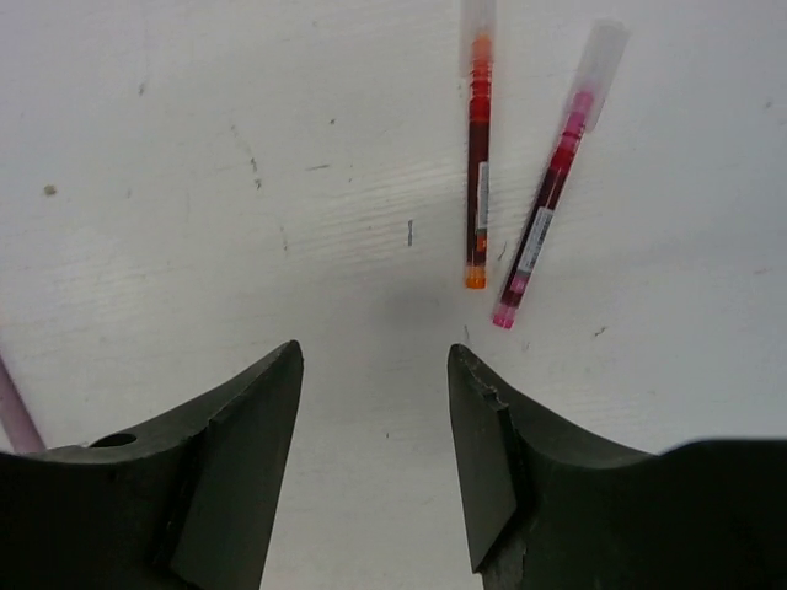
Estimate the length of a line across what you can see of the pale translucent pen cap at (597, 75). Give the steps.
True span ≈ 1.5 cm
Edges: (578, 68), (611, 80)
Span in the image = √((611 − 578)² + (80 − 68)²) = 35 px
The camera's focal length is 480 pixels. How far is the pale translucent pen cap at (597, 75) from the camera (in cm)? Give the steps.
Distance = focal length × true span / span in the image = 480 × 1.5 / 35 = 20.6 cm
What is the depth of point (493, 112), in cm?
21.9
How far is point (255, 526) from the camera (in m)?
0.103
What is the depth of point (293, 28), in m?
0.224
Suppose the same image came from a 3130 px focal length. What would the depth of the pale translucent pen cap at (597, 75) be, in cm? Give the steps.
Distance = focal length × true span / span in the image = 3130 × 1.5 / 35 = 134.1 cm
